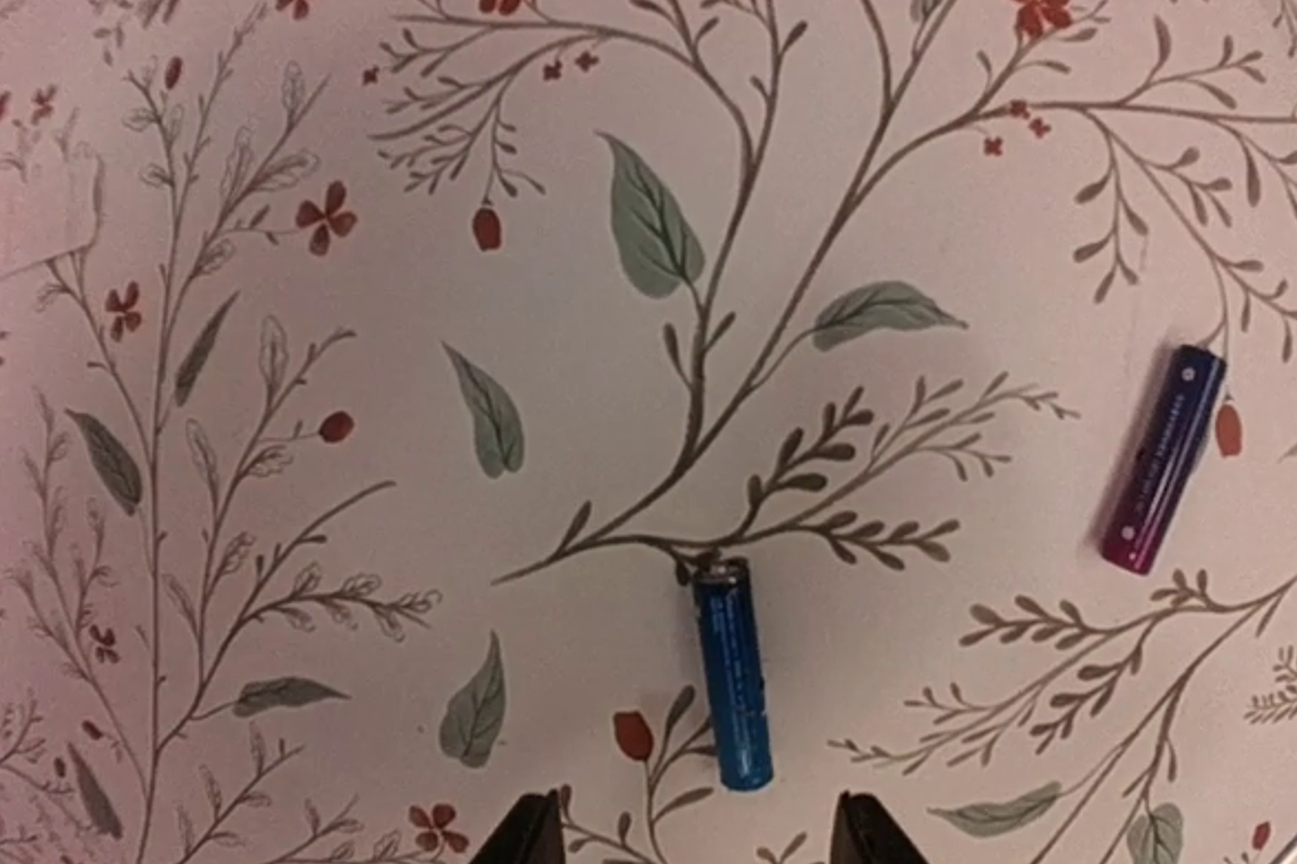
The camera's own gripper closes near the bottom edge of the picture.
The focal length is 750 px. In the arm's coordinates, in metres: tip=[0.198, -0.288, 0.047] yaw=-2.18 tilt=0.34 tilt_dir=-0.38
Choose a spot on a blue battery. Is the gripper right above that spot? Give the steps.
Blue battery: at (725, 582)
Where the gripper would land: (715, 717)
Error right in the picture ~ 0.002 m
Error up in the picture ~ 0.026 m
Picture right, in the arm's axes = (cos(yaw), sin(yaw)) = (cos(-2.18), sin(-2.18)) = (-0.572, -0.820)
Picture up, in the arm's axes = (-sin(yaw), cos(yaw)) = (0.820, -0.572)
Move = error right * picture right + error up * picture up = 0.002 * (-0.572, -0.820) + 0.026 * (0.820, -0.572) = (0.020, -0.017) m
Target = tip + move = (0.198, -0.288) + (0.020, -0.017) = (0.218, -0.305) m
Length of the move = sqrt(0.020**2 + (-0.017)**2) = 0.026 m
Lined up (within 0.02 m)? 0.026 >= 0.02, so no
